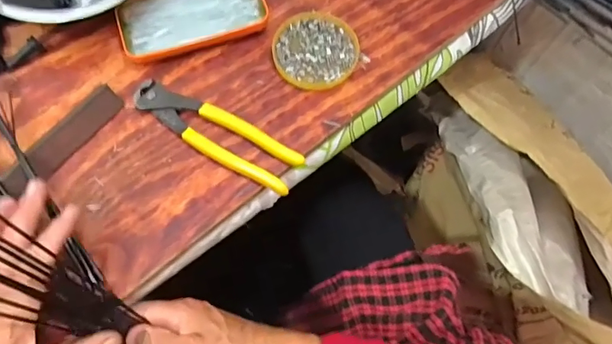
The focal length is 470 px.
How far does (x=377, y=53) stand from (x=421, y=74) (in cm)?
5.8

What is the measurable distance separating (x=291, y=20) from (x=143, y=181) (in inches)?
8.61

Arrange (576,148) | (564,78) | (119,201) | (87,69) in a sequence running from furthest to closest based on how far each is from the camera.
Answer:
1. (564,78)
2. (576,148)
3. (87,69)
4. (119,201)

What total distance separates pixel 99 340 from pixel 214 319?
103 millimetres

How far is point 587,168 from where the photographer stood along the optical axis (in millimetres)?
688

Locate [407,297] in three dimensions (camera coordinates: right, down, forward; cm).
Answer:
(10.7, 13.3, 51.5)

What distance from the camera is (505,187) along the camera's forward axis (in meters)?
0.639

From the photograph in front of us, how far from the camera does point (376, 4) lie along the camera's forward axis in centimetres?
50.1

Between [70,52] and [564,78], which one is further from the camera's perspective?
[564,78]

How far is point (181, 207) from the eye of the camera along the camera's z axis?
403 mm

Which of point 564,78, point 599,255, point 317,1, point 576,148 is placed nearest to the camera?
point 317,1

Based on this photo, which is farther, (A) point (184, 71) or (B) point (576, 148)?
(B) point (576, 148)

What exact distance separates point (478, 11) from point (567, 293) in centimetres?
36.1

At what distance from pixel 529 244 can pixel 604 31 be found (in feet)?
0.829

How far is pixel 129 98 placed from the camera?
1.428 ft

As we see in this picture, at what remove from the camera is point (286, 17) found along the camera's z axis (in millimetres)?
485

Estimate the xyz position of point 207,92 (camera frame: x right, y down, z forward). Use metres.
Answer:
(-0.095, -0.076, 0.447)

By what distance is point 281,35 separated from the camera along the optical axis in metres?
0.472

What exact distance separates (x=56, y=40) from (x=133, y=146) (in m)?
0.152

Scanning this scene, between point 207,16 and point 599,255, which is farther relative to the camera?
point 599,255

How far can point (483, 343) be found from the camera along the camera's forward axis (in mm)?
504

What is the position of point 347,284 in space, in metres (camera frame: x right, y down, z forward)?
(0.045, 0.124, 0.527)

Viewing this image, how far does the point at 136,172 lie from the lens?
16.27 inches
